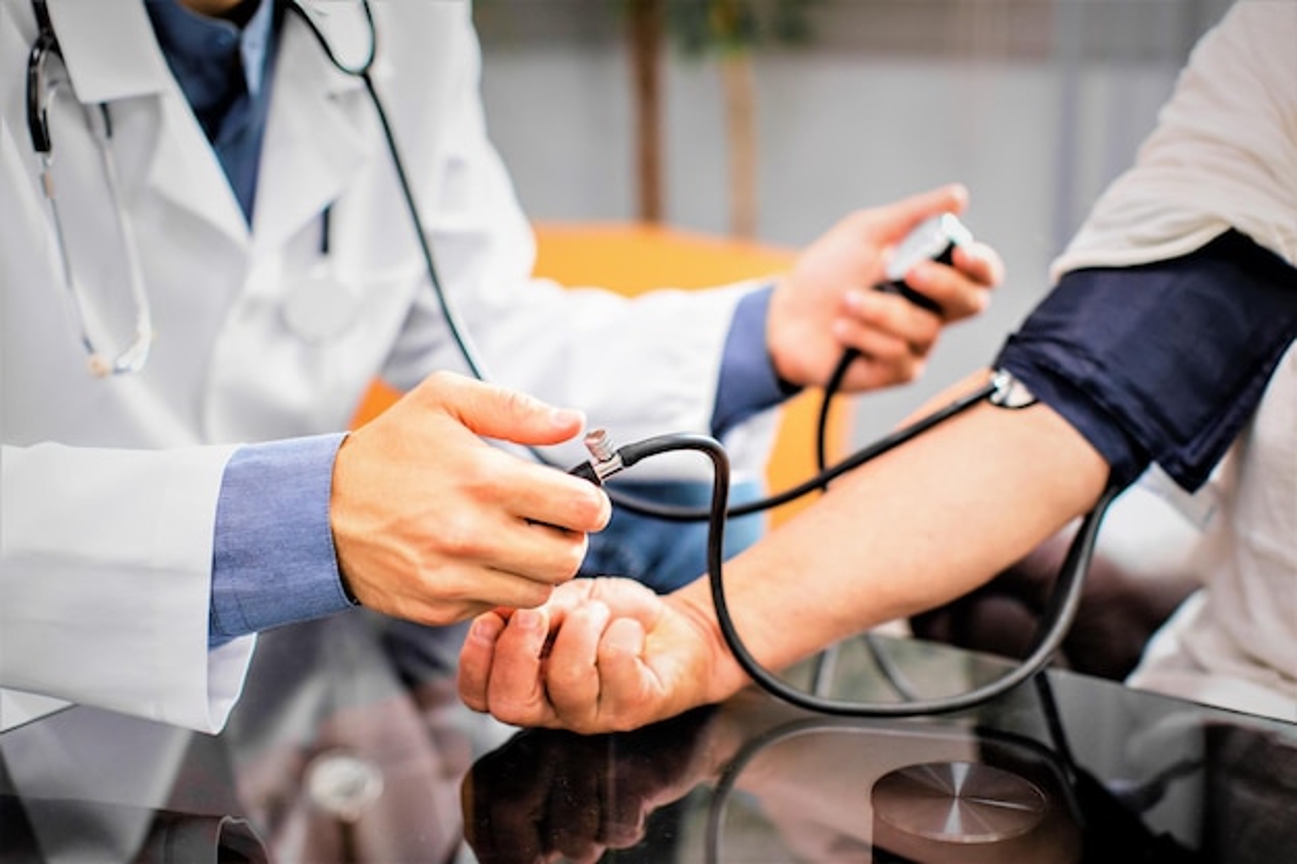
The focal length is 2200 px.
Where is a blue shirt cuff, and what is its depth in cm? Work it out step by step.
Position in the image: (274, 539)
Endpoints: (257, 630), (295, 440)
Size in the image = sqrt((295 - 257)**2 + (630 - 440)**2) = 194 px
True size ~ 9.0 cm
Distance from the camera = focal length * true size / size in the image = 2200 * 9.0 / 194 = 102.1 cm
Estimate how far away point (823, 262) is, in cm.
142.8
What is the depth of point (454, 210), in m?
1.456
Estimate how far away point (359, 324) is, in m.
1.376
